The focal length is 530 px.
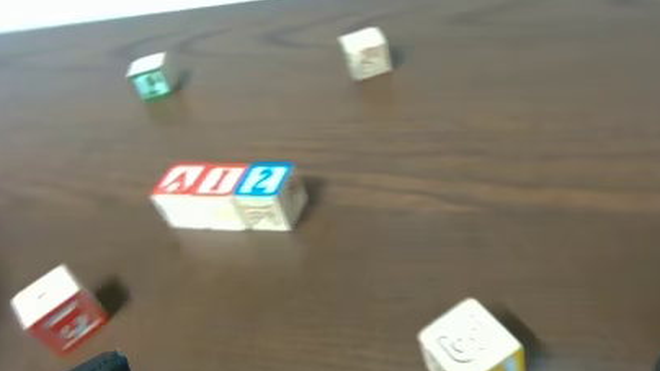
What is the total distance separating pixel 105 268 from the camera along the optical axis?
0.348 metres

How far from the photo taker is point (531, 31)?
1.405 feet

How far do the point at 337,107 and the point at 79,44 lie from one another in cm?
42.5

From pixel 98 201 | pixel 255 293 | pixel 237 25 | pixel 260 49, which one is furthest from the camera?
pixel 237 25

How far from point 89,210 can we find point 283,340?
0.693ft

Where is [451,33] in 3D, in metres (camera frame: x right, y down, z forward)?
(0.108, -0.134, 0.462)

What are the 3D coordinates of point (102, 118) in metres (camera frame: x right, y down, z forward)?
(-0.209, -0.062, 0.514)

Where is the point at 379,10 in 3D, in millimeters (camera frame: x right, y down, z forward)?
(51, -176, 537)

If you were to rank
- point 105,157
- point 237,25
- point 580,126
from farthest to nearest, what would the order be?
point 237,25 → point 105,157 → point 580,126

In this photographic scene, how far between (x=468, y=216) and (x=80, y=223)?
27.4 cm

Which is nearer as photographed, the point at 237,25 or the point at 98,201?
the point at 98,201

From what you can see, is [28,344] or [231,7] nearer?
[28,344]

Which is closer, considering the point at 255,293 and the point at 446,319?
the point at 446,319

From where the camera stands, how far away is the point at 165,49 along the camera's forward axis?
23.64 inches

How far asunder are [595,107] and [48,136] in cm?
47.0

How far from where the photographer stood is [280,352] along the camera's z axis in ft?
0.864

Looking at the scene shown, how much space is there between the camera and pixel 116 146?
18.32 inches

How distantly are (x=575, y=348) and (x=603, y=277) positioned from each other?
4.2 cm

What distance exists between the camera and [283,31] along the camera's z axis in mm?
559

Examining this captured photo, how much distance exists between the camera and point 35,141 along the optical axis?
1.688 ft

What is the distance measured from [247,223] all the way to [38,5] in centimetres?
67.6

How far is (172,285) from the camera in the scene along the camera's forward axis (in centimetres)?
32.0

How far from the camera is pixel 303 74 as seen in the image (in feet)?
1.558
